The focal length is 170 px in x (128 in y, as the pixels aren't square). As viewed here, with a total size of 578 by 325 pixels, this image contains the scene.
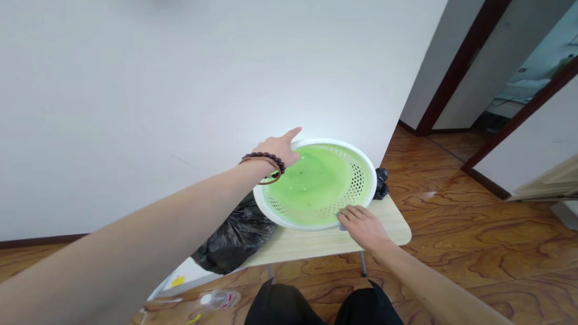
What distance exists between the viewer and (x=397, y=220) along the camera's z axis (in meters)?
0.465

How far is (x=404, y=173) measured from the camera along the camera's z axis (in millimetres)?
1254

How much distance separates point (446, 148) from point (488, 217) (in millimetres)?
1092

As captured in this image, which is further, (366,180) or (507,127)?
(507,127)

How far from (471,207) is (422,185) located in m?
0.363

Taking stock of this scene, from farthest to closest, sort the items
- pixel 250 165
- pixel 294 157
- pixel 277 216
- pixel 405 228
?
1. pixel 405 228
2. pixel 277 216
3. pixel 294 157
4. pixel 250 165

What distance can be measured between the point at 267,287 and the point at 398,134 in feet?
7.103

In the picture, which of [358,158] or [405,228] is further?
[405,228]

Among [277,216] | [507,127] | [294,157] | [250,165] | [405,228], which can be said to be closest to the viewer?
[250,165]

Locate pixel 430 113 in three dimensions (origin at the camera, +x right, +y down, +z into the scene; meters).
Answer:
(1.551, -0.735, 1.589)

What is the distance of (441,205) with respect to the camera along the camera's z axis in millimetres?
928

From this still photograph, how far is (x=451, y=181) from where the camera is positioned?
112.3cm

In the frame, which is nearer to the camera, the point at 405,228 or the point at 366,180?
the point at 366,180

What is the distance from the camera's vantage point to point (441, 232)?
778 millimetres

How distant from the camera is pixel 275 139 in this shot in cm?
31.9

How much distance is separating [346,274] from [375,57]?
1242mm

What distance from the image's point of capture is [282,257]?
439mm

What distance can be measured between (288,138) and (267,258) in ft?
1.353

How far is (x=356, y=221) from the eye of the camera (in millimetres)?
322

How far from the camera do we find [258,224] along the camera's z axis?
0.468m

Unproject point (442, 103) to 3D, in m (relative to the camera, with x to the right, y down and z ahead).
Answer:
(1.535, -0.813, 1.437)

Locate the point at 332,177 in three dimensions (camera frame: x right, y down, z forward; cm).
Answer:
(17.0, 8.1, 63.9)

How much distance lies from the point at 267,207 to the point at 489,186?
176.0 centimetres
